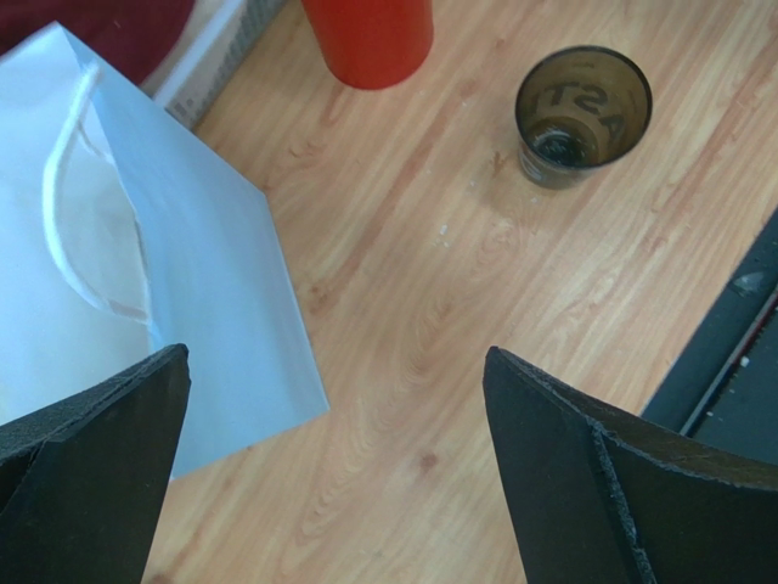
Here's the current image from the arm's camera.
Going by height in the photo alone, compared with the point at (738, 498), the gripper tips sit higher.
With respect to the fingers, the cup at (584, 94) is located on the right.
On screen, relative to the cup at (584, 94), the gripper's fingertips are lower.
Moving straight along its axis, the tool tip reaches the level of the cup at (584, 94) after 29.9 centimetres.
